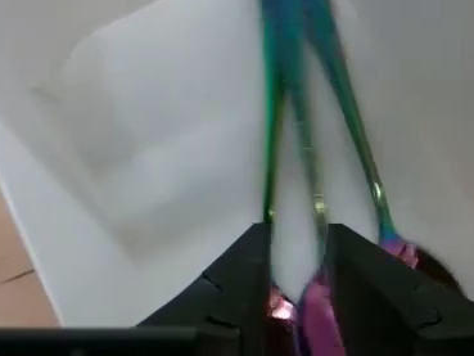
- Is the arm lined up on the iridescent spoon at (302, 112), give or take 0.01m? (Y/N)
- N.
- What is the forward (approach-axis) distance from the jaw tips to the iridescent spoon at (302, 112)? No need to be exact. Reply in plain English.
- Projected onto the approach axis, the distance from the fingertips to the iridescent spoon at (302, 112) comes to 7cm.
